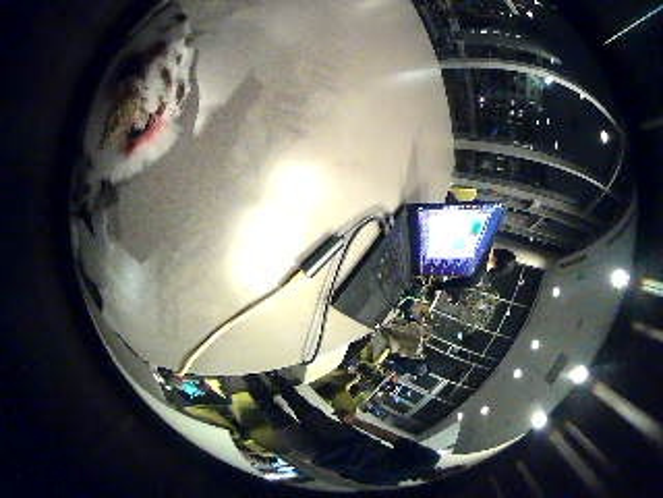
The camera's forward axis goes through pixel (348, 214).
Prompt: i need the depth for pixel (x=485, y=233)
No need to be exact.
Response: 30 centimeters

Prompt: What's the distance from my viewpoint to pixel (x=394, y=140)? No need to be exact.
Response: 27 centimeters

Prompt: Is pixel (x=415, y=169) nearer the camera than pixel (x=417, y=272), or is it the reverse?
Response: Pixel (x=415, y=169)

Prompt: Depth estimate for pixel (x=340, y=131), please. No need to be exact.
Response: 18 centimeters

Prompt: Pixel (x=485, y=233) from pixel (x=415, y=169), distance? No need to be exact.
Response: 24 centimeters

